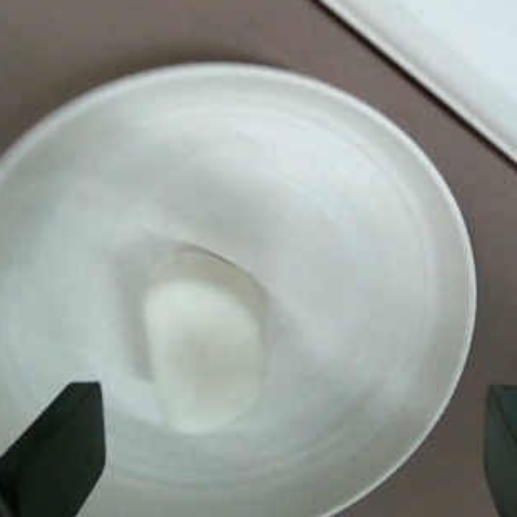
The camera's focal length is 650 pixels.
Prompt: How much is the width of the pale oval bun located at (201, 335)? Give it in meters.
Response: ~0.047m.

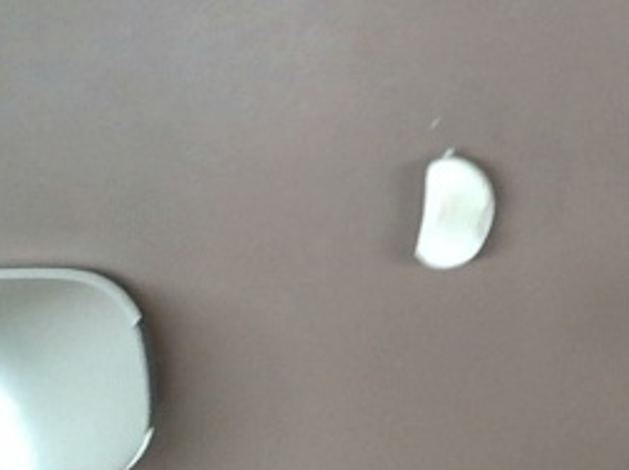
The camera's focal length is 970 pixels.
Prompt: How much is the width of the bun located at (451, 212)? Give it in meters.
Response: ~0.044m.

